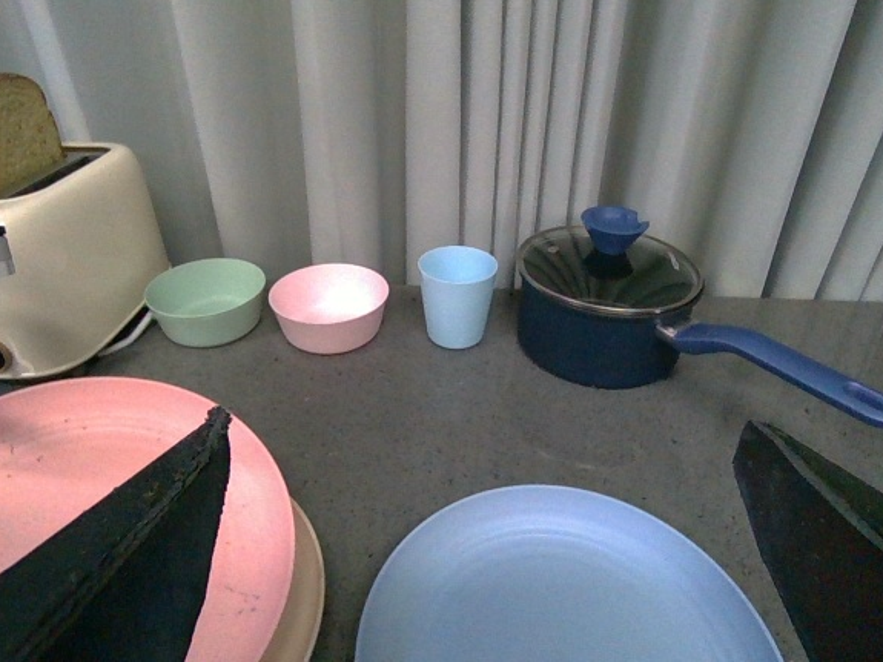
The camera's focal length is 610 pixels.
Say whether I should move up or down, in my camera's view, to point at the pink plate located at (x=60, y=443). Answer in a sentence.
As shown by the wrist cam, the gripper reaches the pink plate located at (x=60, y=443) in aim by moving down.
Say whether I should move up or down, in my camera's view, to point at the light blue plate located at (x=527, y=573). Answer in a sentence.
As shown by the wrist cam, the gripper reaches the light blue plate located at (x=527, y=573) in aim by moving down.
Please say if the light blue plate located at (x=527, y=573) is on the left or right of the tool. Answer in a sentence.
Relative to my fingers, the light blue plate located at (x=527, y=573) is on my right.
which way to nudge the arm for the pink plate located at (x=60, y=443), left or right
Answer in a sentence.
To bring the tool in line with the pink plate located at (x=60, y=443), nudge it left.
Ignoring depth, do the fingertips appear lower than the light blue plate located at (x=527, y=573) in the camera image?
No.
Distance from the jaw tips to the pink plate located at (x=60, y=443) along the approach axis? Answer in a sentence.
Counting only the direction the gripper points, the pink plate located at (x=60, y=443) is ahead of the jaw tips by 0.214 m.
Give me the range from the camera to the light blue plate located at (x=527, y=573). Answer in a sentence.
Relative to the camera, the light blue plate located at (x=527, y=573) sits at a depth of 0.380 m.
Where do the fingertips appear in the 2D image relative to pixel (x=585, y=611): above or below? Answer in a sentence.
The fingertips appear above pixel (x=585, y=611) in the 2D image.
